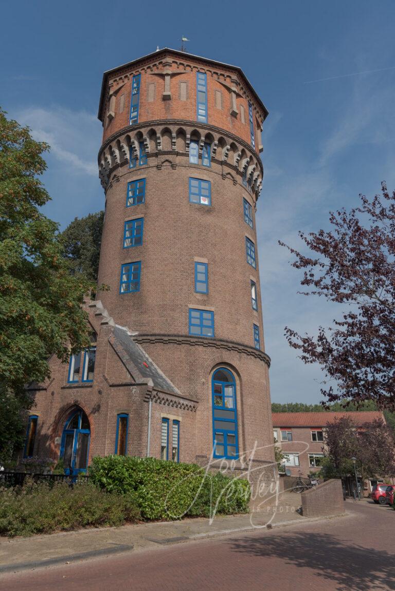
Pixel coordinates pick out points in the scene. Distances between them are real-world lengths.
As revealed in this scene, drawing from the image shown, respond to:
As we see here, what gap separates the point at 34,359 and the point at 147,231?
620 inches

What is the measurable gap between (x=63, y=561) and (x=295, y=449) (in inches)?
2467

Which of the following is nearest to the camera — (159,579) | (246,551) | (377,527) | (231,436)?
(159,579)

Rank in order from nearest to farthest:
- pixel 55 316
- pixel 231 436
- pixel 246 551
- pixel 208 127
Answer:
pixel 246 551 → pixel 55 316 → pixel 231 436 → pixel 208 127

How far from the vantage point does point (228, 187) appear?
3103cm

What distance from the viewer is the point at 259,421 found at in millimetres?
26609

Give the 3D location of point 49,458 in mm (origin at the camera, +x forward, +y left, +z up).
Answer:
(22094, 7217, -7957)

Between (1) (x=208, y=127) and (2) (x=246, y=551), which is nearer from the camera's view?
(2) (x=246, y=551)

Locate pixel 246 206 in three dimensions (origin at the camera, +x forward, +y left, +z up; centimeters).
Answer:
(3275, -352, 647)

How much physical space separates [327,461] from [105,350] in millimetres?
44730

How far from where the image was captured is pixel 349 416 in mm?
54750

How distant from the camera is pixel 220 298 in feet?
90.0

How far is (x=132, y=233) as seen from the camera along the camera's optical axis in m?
29.1

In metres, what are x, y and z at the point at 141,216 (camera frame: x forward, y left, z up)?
(29.06, 3.62, 5.08)

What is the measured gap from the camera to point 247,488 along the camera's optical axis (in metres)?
22.5

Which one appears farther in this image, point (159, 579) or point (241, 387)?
point (241, 387)

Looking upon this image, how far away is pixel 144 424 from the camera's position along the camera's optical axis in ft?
63.9

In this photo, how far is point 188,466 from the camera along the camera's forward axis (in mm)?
18641

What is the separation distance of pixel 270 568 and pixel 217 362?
1581 centimetres

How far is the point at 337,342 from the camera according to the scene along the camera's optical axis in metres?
9.93

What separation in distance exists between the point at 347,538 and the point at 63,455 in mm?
13349

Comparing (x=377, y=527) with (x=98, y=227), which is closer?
(x=377, y=527)

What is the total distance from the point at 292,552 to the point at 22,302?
34.3 ft
